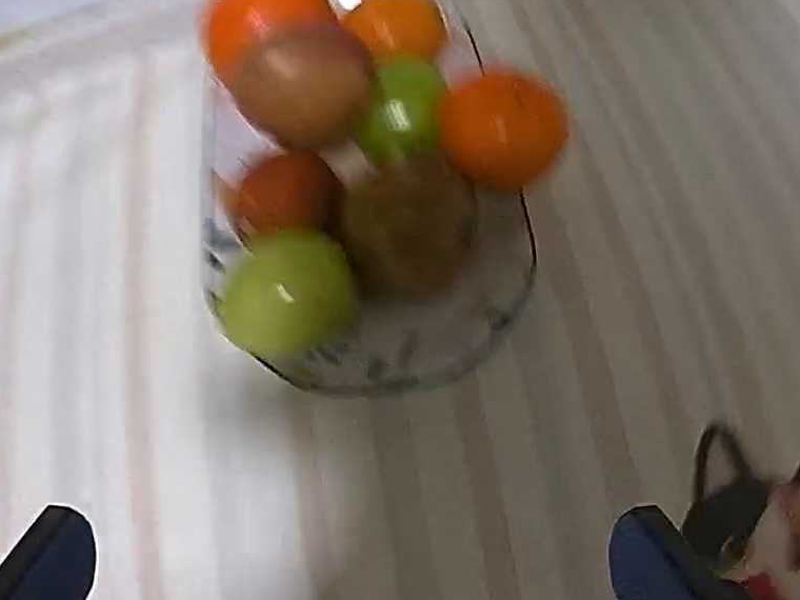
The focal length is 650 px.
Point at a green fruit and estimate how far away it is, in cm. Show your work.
Position in the image: (288, 296)
Endpoints: (218, 317), (351, 270)
Span in pixels = √((351 - 218)² + (317 - 270)²) = 141 px
True span ≈ 5.9 cm
Distance = focal length × true span / span in pixels = 650 × 5.9 / 141 = 27.2 cm
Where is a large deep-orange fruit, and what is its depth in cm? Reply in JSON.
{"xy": [499, 120], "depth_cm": 26.9}
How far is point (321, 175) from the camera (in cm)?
29.6
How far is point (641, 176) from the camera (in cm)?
33.8
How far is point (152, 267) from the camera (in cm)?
34.5
